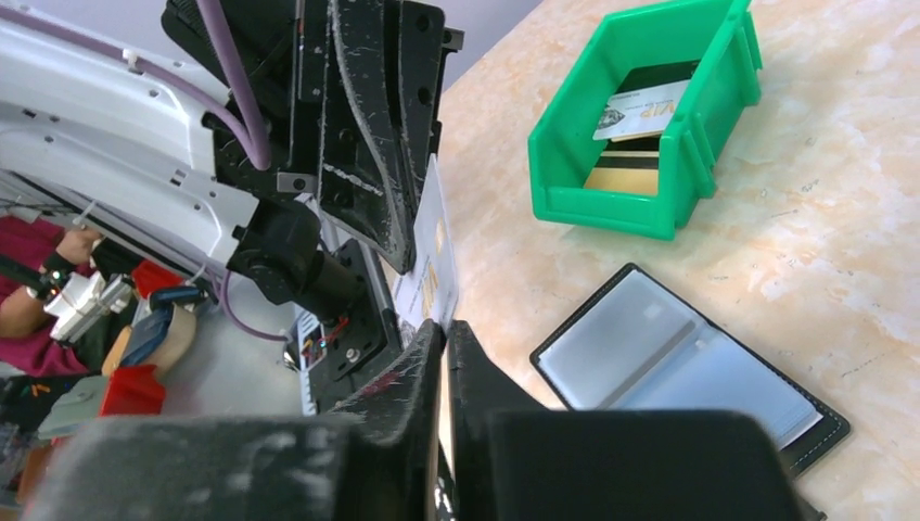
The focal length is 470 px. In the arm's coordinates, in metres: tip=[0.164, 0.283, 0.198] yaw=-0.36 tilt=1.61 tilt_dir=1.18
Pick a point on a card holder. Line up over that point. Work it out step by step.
Card holder: at (829, 431)
Where the gripper would land: (637, 488)
Error right in the picture ≈ 0.098 m
Error up in the picture ≈ 0.006 m
Picture right, in the arm's axes = (cos(yaw), sin(yaw)) = (cos(-0.36), sin(-0.36)) = (0.936, -0.352)
Picture up, in the arm's axes = (-sin(yaw), cos(yaw)) = (0.352, 0.936)
Move = error right * picture right + error up * picture up = 0.098 * (0.936, -0.352) + 0.006 * (0.352, 0.936) = (0.094, -0.029) m
Goal = tip + move = (0.164, 0.283) + (0.094, -0.029) = (0.258, 0.254) m
Length of the move = sqrt(0.094^2 + (-0.029)^2) = 0.098 m
Already lined up (within 0.02 m)? 0.098 >= 0.02, so no
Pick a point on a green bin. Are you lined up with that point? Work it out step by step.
Green bin: at (675, 32)
Where the gripper would land: (637, 488)
Error right in the picture ≈ 0.136 m
Error up in the picture ≈ 0.298 m
Picture right, in the arm's axes = (cos(yaw), sin(yaw)) = (cos(-0.36), sin(-0.36)) = (0.936, -0.352)
Picture up, in the arm's axes = (-sin(yaw), cos(yaw)) = (0.352, 0.936)
Move = error right * picture right + error up * picture up = 0.136 * (0.936, -0.352) + 0.298 * (0.352, 0.936) = (0.232, 0.231) m
Goal = tip + move = (0.164, 0.283) + (0.232, 0.231) = (0.396, 0.514) m
Length of the move = sqrt(0.232^2 + 0.231^2) = 0.327 m
Lined up (within 0.02 m)? 0.327 >= 0.02, so no
